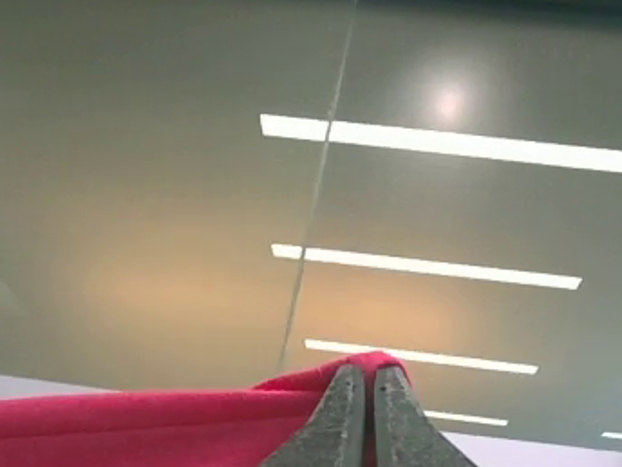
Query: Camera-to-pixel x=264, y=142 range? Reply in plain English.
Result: The depth of pixel x=264, y=142 is 1.25 m.
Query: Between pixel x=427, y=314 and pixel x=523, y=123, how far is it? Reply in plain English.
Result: Pixel x=523, y=123 and pixel x=427, y=314 are 0.43 m apart.
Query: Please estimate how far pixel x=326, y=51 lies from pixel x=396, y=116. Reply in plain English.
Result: The distance separating pixel x=326, y=51 and pixel x=396, y=116 is roughly 0.20 m.
